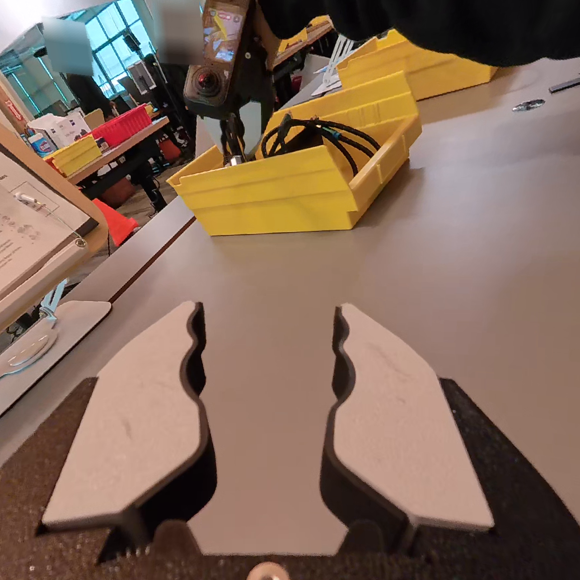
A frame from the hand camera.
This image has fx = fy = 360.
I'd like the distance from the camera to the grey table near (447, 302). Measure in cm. 30 cm
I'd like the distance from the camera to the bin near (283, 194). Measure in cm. 46 cm
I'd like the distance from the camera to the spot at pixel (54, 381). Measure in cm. 42 cm
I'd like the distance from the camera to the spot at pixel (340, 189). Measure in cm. 41 cm
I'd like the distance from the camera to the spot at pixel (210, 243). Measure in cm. 58 cm
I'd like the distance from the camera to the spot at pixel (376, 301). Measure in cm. 33 cm
